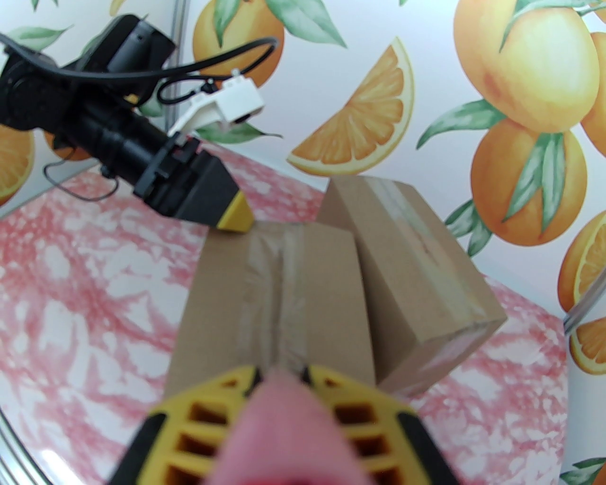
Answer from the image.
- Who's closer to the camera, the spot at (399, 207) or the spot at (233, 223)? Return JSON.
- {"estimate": "spot at (233, 223)"}
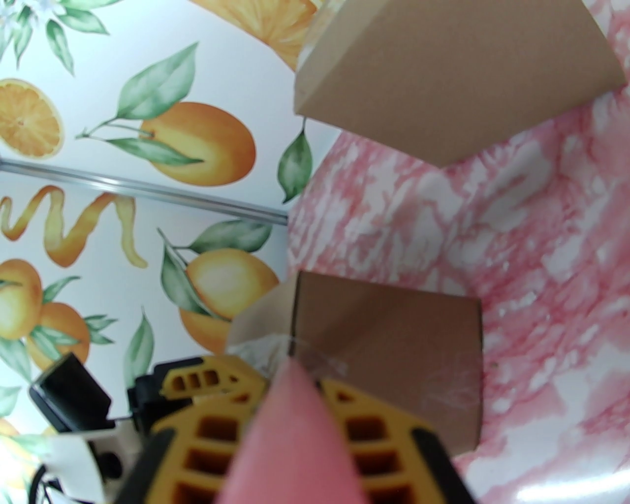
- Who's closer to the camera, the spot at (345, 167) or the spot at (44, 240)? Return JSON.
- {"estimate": "spot at (345, 167)"}
